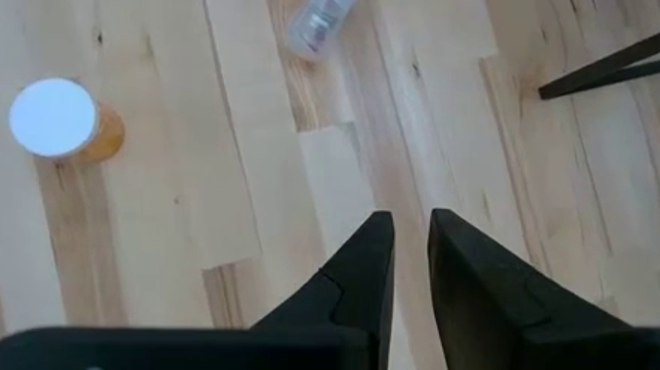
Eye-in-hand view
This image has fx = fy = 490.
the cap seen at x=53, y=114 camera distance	0.27 m
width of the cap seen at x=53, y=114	0.04 m
